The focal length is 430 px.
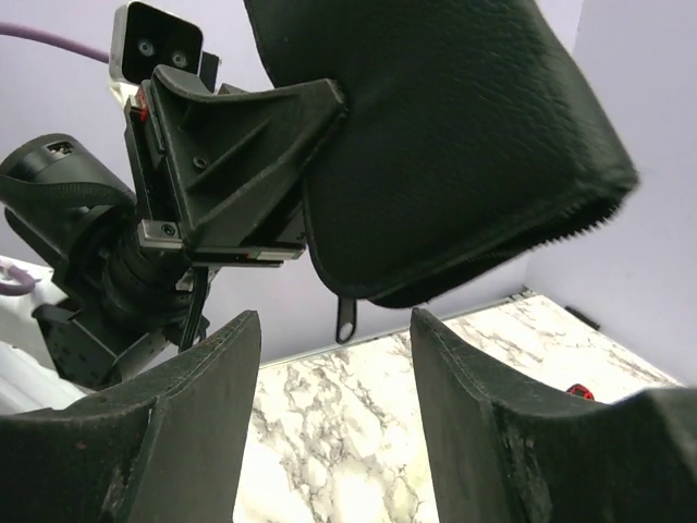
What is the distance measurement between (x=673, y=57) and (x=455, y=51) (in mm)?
729

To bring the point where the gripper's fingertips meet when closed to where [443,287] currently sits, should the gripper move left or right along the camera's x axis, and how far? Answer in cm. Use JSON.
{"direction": "right", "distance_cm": 3.3}

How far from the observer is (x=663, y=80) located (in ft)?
2.093

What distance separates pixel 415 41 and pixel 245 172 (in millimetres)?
87

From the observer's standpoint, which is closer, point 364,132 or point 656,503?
point 656,503

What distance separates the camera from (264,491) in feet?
1.701

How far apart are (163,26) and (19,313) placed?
0.211 meters

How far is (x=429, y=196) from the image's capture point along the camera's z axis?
0.366ft

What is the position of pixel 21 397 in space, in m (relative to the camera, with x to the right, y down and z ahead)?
(-0.297, 0.120, 0.379)

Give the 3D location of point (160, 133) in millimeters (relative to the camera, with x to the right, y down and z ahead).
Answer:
(-85, -58, 189)

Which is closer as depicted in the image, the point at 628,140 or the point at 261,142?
the point at 261,142

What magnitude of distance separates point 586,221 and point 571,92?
0.029 metres

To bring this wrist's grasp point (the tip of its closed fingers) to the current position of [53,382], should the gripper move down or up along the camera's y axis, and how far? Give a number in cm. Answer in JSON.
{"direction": "down", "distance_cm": 9.2}

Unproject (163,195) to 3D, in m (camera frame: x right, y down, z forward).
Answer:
(-0.085, -0.031, 0.194)

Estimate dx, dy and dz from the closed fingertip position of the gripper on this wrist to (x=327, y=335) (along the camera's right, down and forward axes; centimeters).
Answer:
(-3.9, 11.3, 64.7)

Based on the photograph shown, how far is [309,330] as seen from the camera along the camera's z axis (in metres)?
0.775

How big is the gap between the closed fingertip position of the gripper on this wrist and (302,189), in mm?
48

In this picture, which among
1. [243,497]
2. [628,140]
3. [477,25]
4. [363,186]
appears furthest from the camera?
[628,140]

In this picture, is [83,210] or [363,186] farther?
[83,210]

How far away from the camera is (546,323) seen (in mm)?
834

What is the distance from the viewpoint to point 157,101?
0.630 feet

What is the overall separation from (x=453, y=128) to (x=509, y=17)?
27 mm

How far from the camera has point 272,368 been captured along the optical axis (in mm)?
712

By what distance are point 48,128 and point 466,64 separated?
0.544 metres

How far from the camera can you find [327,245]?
13.8cm

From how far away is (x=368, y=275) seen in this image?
0.127 meters

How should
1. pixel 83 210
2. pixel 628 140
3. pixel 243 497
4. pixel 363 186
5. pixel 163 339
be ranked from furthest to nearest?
pixel 628 140
pixel 243 497
pixel 163 339
pixel 83 210
pixel 363 186
